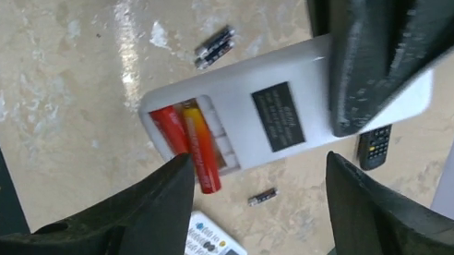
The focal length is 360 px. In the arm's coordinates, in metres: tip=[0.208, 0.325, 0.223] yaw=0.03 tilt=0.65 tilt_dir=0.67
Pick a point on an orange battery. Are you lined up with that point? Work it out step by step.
Orange battery: at (199, 151)
Spot straight below the gripper: (233, 133)
Error right in the image ≈ -0.015 m
Error up in the image ≈ -0.007 m
Image right, in the arm's axes = (cos(yaw), sin(yaw)) = (cos(0.03), sin(0.03)) = (1.000, 0.030)
Image up, in the arm's axes = (-sin(yaw), cos(yaw)) = (-0.030, 1.000)
Move = error right × image right + error up × image up = -0.015 × (1.000, 0.030) + (-0.007) × (-0.030, 1.000) = (-0.015, -0.007) m
New position = tip + move = (0.208, 0.325) + (-0.015, -0.007) = (0.193, 0.318) m
Length of the move = √((-0.015)² + (-0.007)²) = 0.017 m
Lined up (within 0.02 m)? 0.017 < 0.02, so yes
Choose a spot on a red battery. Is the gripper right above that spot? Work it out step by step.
Red battery: at (171, 132)
Spot straight below the gripper: (233, 133)
Error right in the image ≈ -0.026 m
Error up in the image ≈ 0.003 m
Image right, in the arm's axes = (cos(yaw), sin(yaw)) = (cos(0.03), sin(0.03)) = (1.000, 0.030)
Image up, in the arm's axes = (-sin(yaw), cos(yaw)) = (-0.030, 1.000)
Move = error right × image right + error up × image up = -0.026 × (1.000, 0.030) + 0.003 × (-0.030, 1.000) = (-0.026, 0.002) m
New position = tip + move = (0.208, 0.325) + (-0.026, 0.002) = (0.182, 0.327) m
Length of the move = √((-0.026)² + 0.002²) = 0.026 m
Lined up (within 0.02 m)? 0.026 ≥ 0.02, so no
